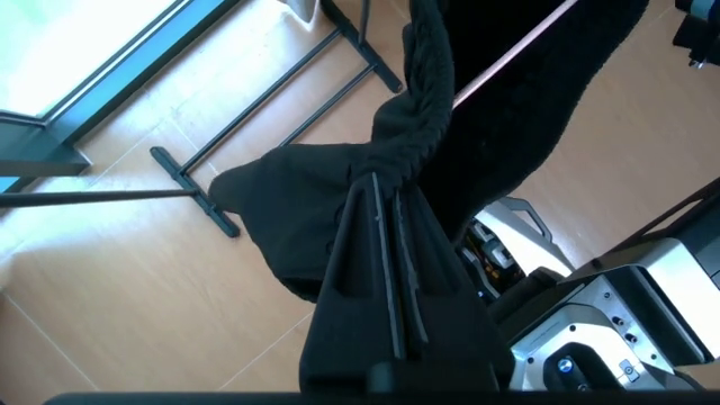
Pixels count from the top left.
Q: dist the surface at (80,302) to the surface at (187,195)? No need to be exact.
A: 0.6 m
Q: dist the surface at (686,92) to the surface at (198,48)? No need to be exact.
A: 1.7 m
Q: dist the surface at (29,370) to the surface at (142,249)? No need to be exact.
A: 0.6 m
Q: Give me the depth of the surface at (198,48). No need to be exact.
A: 1.2 m
